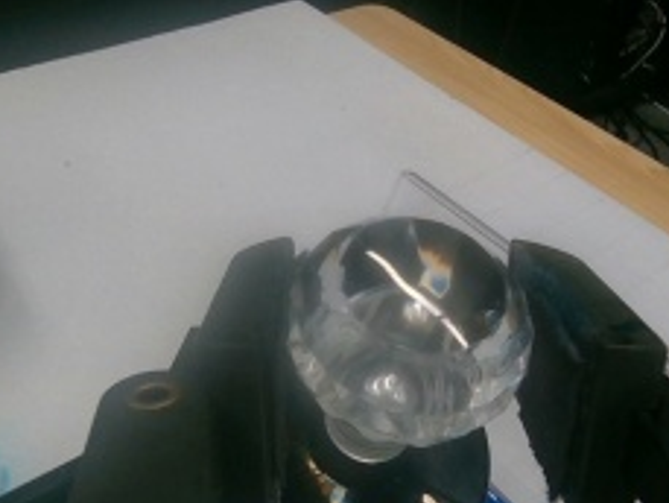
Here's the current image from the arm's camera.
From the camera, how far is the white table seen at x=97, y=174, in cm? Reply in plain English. Seen from the camera, the white table seen at x=97, y=174 lies at a depth of 38.6 cm.
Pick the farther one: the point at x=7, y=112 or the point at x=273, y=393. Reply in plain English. From the camera's viewpoint, the farther of the point at x=7, y=112 and the point at x=273, y=393 is the point at x=7, y=112.
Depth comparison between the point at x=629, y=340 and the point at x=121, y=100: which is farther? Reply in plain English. Between the point at x=121, y=100 and the point at x=629, y=340, the one that lies farther from the camera is the point at x=121, y=100.
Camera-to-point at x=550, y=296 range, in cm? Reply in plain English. The point at x=550, y=296 appears at a camera distance of 8.8 cm.
